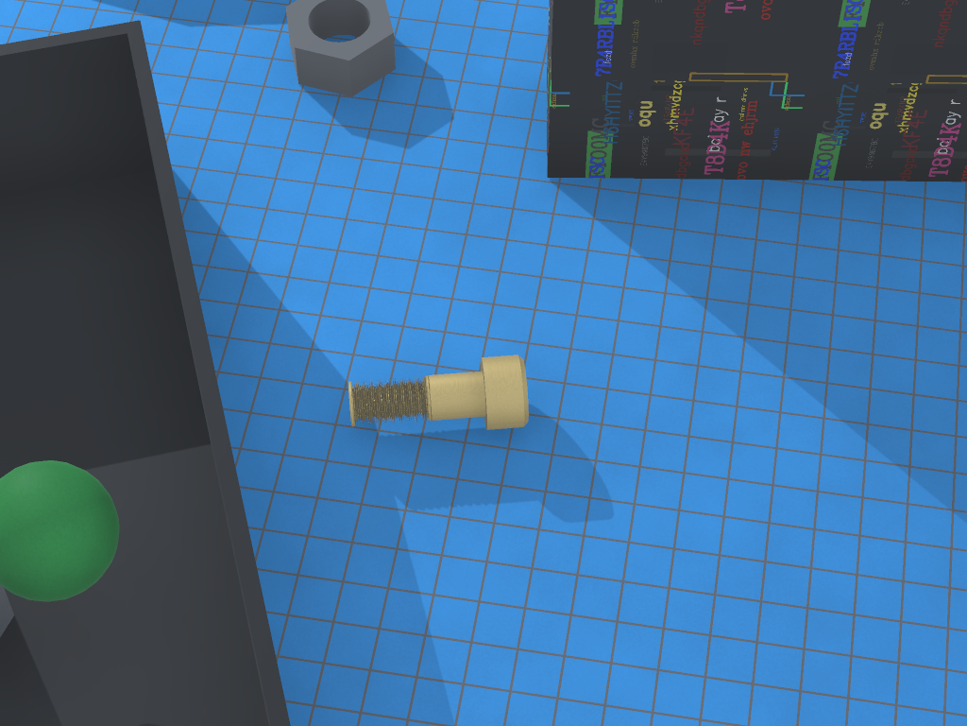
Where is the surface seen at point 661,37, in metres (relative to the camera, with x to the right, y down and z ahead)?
(0.062, -0.113, 0.720)

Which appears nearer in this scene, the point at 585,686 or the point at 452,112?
the point at 585,686

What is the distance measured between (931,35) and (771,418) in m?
0.143

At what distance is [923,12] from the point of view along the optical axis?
708mm

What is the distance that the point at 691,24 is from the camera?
71.4cm

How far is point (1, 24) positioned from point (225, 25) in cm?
8.9

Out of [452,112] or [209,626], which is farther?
[452,112]

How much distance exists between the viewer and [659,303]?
74.7 centimetres

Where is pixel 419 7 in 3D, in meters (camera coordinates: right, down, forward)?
(-0.026, -0.143, 0.834)

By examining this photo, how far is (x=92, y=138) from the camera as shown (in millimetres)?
759

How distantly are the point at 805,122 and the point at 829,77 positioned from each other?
0.024 m

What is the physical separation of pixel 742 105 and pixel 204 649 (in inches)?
10.72

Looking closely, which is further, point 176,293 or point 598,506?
point 176,293

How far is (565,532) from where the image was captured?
0.691 meters

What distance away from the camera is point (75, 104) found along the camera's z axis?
29.24 inches

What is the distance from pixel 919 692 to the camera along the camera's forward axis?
2.154 ft

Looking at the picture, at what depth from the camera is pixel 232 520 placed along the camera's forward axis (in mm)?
606

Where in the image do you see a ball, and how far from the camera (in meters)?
[54,530], 0.612 meters
